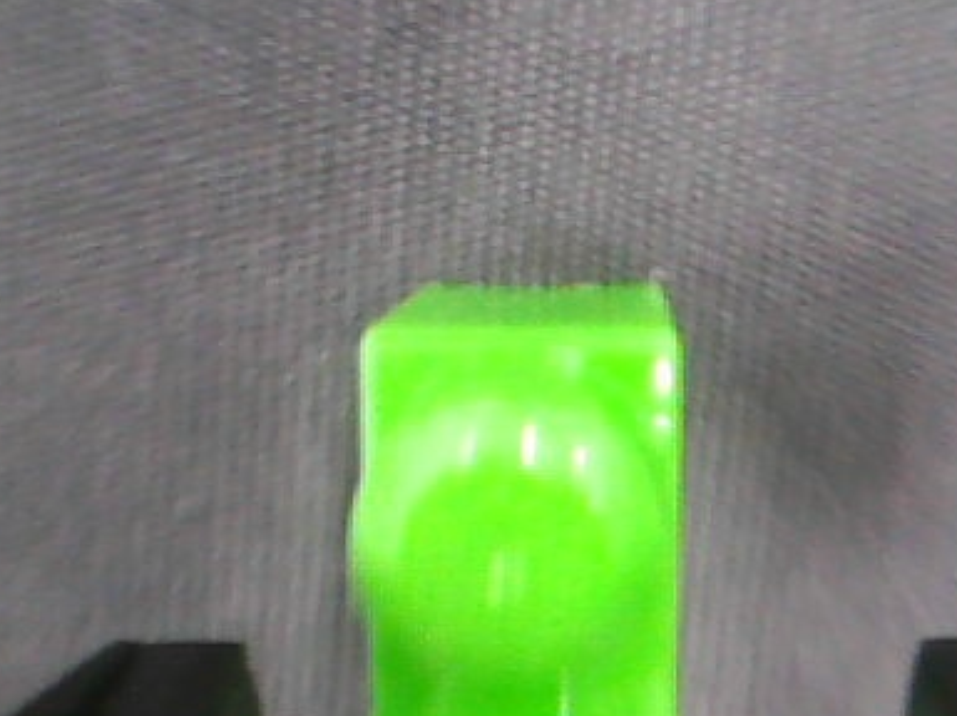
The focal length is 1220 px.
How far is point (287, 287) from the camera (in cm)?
14.5
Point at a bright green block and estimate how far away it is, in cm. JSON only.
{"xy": [515, 513], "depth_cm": 10.1}
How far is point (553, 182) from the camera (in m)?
0.142
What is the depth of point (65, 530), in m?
0.151
